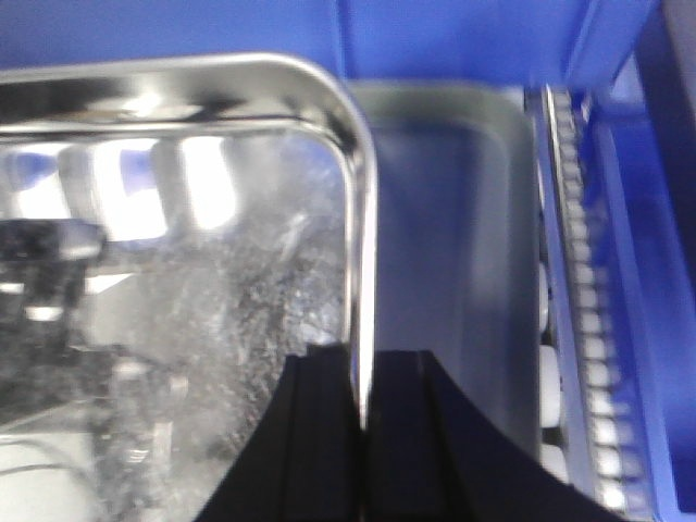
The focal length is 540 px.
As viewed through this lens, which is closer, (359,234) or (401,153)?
(359,234)

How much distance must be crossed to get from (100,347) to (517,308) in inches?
6.38

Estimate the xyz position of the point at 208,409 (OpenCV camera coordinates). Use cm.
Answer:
(-4.9, 5.8, 18.9)

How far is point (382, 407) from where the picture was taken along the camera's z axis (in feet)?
0.305

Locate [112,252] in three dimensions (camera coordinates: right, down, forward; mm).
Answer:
(-96, 3, 220)

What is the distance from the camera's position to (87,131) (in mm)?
227

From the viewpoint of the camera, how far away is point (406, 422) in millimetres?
88

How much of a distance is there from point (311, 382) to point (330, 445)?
0.061 feet

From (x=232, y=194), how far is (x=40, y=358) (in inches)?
3.94

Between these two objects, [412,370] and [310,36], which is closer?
[412,370]

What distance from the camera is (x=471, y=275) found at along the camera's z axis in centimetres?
22.3

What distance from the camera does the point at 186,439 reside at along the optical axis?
19.0 cm

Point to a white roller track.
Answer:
(587,325)

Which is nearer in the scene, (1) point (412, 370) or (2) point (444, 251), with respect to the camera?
(1) point (412, 370)

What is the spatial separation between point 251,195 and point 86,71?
0.251 feet

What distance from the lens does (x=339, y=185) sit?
8.05 inches

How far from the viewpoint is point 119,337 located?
20.4 centimetres

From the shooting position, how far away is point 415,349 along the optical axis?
210mm
